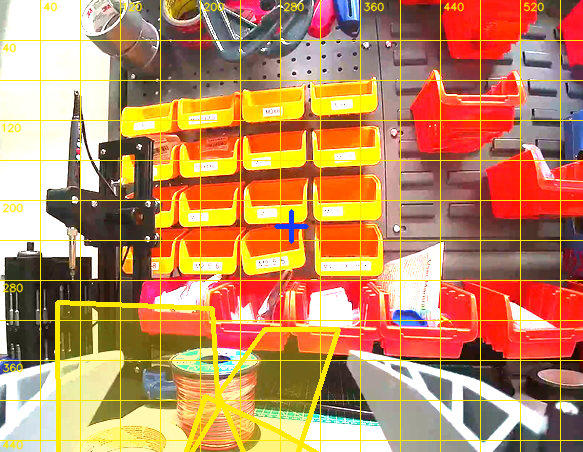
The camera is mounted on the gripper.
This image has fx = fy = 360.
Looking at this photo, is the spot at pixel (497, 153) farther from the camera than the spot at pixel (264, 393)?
Yep
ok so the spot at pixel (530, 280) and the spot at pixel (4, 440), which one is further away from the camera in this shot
The more distant is the spot at pixel (530, 280).
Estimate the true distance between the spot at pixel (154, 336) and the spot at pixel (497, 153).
It's about 62.1 centimeters.
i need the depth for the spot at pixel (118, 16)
Approximately 49.8 centimeters.
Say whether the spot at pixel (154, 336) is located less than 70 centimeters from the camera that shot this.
Yep
